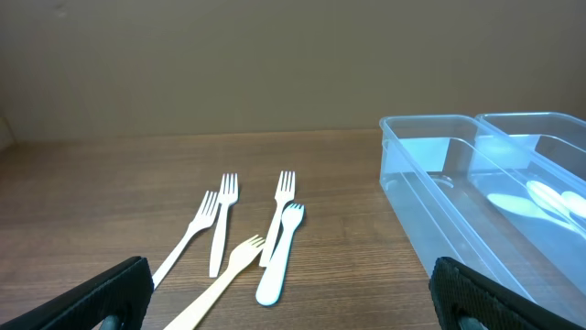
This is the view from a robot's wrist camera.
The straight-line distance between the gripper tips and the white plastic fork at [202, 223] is 30.6 centimetres.
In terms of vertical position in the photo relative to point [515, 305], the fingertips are further up.
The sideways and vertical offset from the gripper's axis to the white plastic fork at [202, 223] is 11.5 centimetres left and 15.8 centimetres down.
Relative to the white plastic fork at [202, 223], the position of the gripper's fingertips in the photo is lower.
